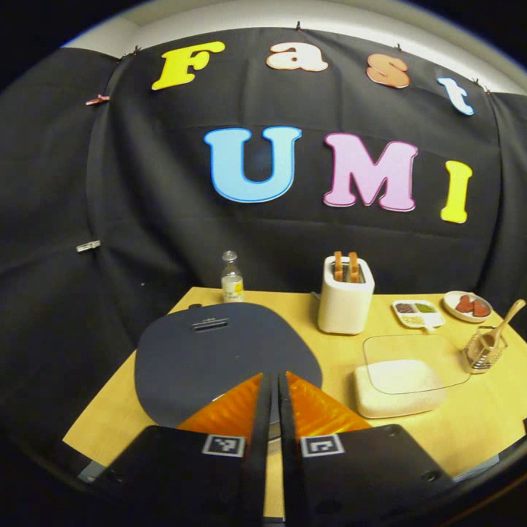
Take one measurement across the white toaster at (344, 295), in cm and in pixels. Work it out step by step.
True size ≈ 12.6 cm
Edge pixels: (320, 293), (371, 298)
Apparent size = √((371 - 320)² + (298 - 293)²) = 51 px
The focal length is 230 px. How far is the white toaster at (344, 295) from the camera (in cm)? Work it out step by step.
Depth = focal length × true size / apparent size = 230 × 12.6 / 51 = 56.8 cm
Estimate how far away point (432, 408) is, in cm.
28.7
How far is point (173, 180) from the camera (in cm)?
72.2
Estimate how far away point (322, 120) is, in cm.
64.6
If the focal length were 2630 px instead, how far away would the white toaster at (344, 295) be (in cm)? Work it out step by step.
Depth = focal length × true size / apparent size = 2630 × 12.6 / 51 = 649.8 cm
